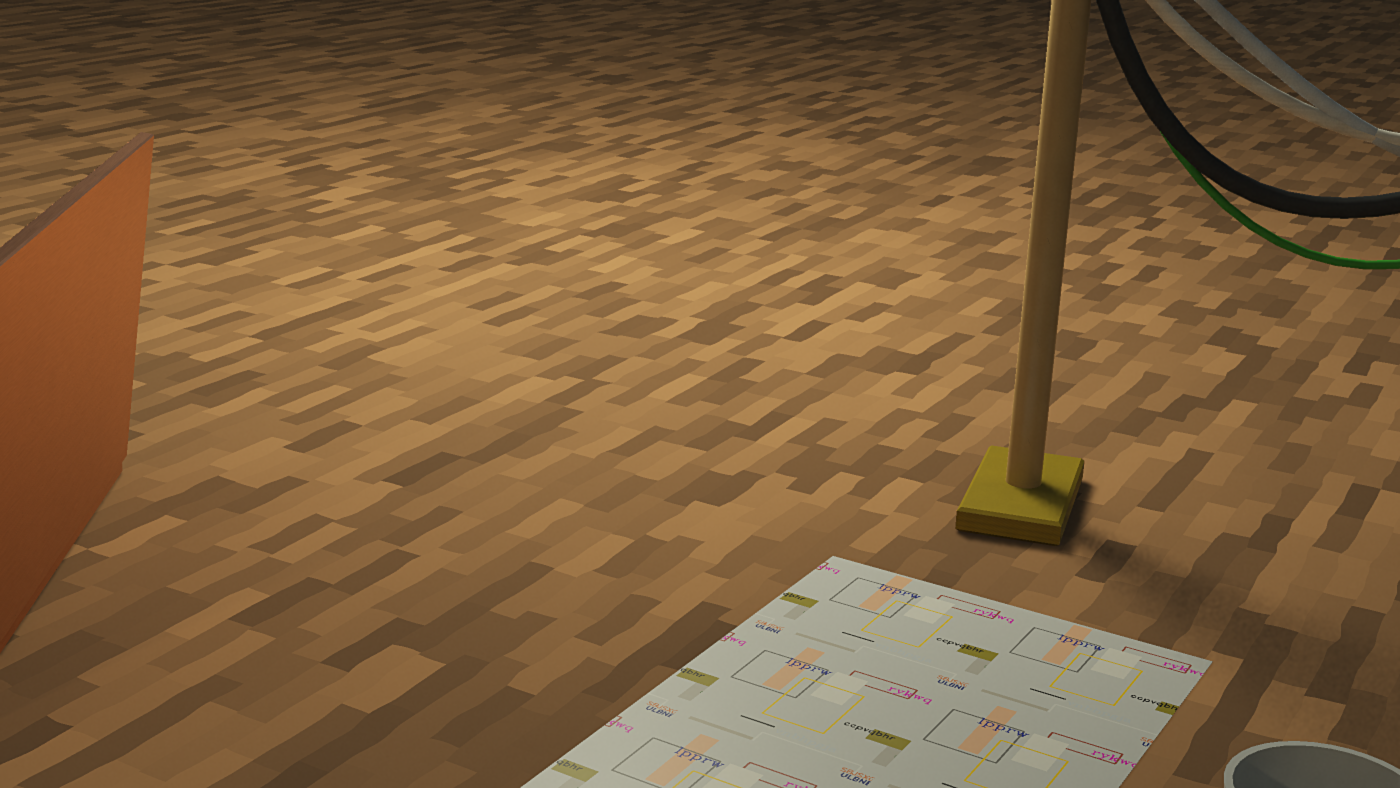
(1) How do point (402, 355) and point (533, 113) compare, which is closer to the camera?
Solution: point (402, 355)
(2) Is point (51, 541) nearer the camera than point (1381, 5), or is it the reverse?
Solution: point (51, 541)
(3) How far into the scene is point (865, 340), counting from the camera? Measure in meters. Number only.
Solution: 1.34
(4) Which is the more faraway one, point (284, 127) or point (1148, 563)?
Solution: point (284, 127)
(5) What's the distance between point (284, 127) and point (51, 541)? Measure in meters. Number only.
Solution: 1.18
